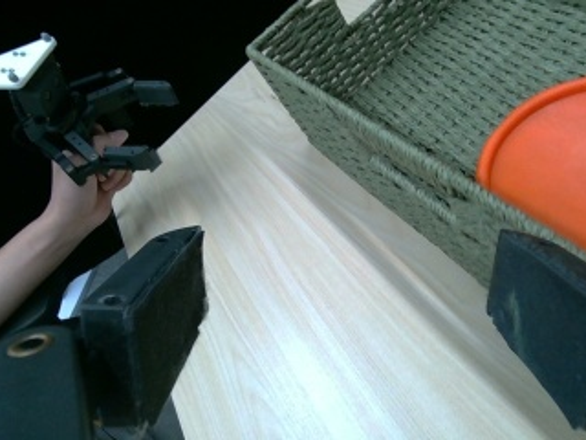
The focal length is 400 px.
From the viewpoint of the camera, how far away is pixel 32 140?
0.378m

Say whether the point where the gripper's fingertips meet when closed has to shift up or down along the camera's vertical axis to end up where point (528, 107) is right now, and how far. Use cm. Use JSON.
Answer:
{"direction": "up", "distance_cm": 8.4}

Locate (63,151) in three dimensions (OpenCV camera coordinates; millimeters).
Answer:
(-214, -64, 377)

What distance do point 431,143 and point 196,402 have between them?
29.0cm

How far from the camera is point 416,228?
29.6 centimetres

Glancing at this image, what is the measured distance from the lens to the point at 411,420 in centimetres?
23.9

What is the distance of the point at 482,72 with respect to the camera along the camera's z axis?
337mm

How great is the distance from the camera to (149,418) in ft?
0.234

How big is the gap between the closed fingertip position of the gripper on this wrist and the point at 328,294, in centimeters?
21.0

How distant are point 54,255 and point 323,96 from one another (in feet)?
1.223

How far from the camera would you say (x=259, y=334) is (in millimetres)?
332

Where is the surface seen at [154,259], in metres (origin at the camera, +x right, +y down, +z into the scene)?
(-0.028, 0.008, 0.082)

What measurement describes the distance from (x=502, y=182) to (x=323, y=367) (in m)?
0.178

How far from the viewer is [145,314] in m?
0.069

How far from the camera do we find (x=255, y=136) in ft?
1.556

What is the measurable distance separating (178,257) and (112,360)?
0.024m

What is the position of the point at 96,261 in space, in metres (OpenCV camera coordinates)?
(-0.716, 0.150, 1.472)

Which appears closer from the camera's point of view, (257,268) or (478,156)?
(478,156)

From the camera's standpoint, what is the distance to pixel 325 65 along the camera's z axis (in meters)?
0.370

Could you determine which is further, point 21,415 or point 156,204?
point 156,204

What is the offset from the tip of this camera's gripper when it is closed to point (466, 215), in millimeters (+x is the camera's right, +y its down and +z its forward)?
(69, -9, 72)

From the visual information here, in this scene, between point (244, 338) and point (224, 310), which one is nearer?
point (244, 338)

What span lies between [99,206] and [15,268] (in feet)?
0.358

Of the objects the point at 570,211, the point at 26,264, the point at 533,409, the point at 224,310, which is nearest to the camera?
the point at 533,409

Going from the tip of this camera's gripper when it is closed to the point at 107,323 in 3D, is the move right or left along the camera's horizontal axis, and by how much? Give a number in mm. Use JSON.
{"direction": "left", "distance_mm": 43}

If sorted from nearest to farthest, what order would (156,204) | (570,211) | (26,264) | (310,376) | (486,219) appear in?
(486,219) → (570,211) → (310,376) → (26,264) → (156,204)

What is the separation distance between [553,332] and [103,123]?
0.446 m
